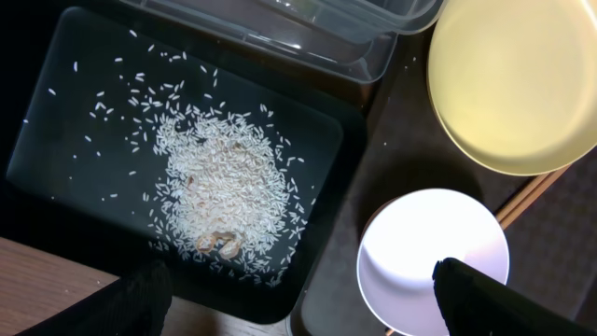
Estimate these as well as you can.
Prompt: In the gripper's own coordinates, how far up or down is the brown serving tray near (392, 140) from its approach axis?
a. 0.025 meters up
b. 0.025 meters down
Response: b.

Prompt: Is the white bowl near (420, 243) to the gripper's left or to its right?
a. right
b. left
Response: a.

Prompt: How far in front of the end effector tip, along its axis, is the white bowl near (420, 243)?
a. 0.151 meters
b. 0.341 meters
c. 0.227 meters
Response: a.

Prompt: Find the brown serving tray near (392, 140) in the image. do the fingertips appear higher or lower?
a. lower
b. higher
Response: a.

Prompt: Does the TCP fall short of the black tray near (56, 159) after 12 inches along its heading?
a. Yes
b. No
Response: b.

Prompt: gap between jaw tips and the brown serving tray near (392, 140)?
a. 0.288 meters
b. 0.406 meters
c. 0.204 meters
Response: c.

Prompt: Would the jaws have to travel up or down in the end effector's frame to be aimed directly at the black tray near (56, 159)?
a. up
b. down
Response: b.

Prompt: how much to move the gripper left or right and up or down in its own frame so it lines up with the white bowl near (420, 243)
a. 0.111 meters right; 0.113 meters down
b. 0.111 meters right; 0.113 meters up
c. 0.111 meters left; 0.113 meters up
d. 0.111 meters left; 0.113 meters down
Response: a.

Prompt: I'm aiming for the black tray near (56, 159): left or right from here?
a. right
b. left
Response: b.

